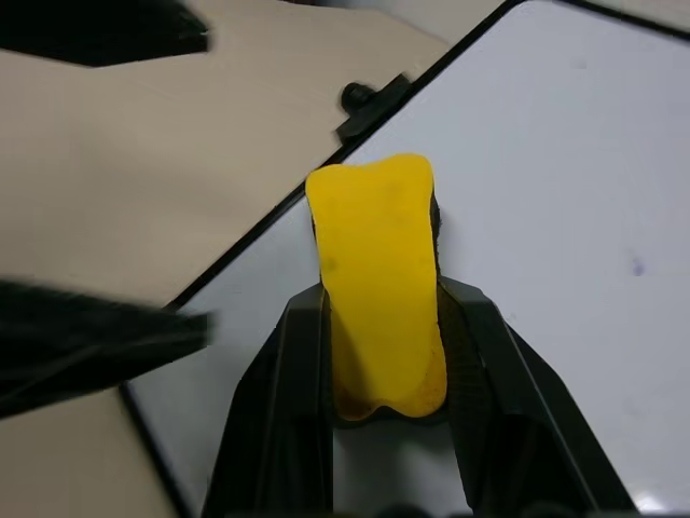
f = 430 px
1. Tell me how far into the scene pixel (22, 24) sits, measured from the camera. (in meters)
0.082 meters.
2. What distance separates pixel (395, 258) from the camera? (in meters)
0.102 meters.
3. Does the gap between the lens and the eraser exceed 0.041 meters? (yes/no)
Yes.
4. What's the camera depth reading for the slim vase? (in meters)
I can't see the slim vase here.
